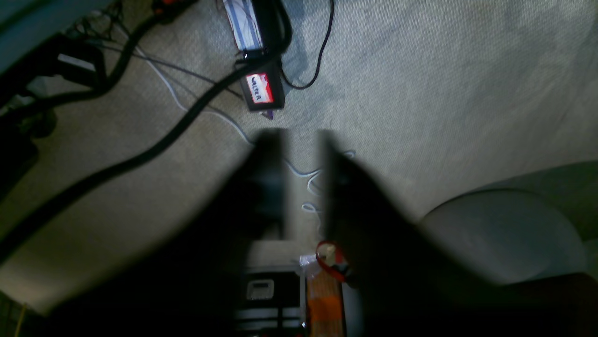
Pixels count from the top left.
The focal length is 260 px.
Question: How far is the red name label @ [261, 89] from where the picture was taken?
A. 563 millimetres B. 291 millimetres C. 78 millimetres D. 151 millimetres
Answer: A. 563 millimetres

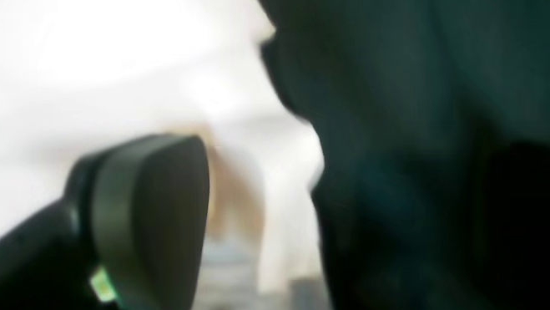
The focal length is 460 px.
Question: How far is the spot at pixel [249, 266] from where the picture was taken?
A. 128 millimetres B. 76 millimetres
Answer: A. 128 millimetres

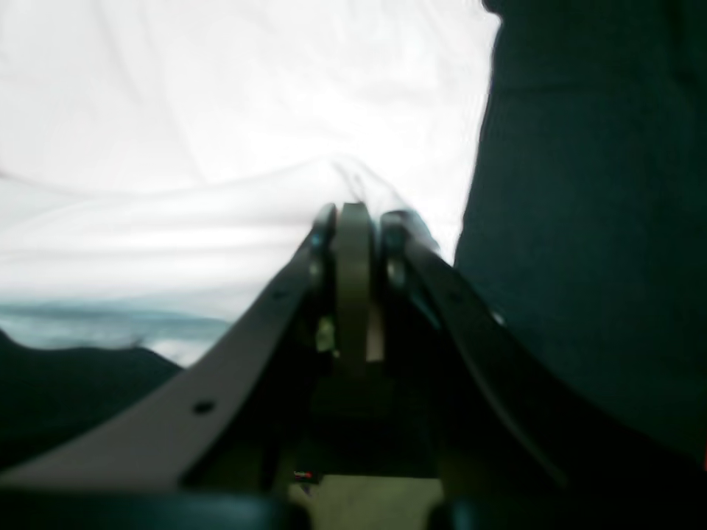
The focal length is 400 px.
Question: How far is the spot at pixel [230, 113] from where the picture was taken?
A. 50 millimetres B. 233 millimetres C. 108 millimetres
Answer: B. 233 millimetres

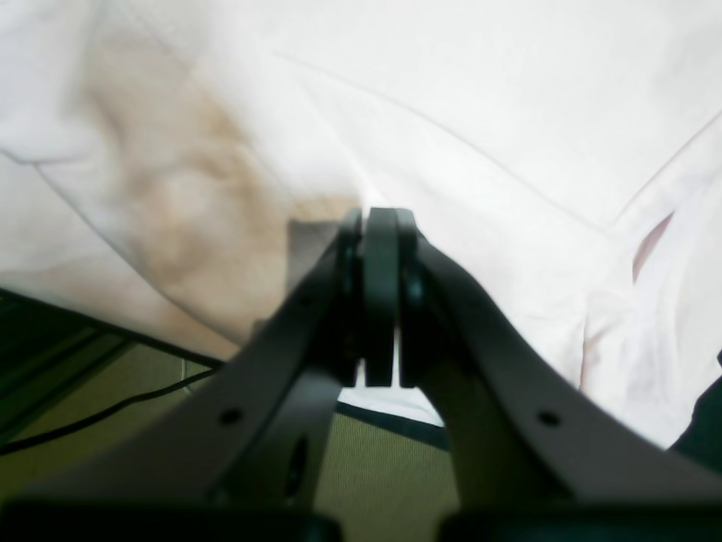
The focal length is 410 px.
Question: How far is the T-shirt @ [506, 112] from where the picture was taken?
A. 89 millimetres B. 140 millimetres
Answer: B. 140 millimetres

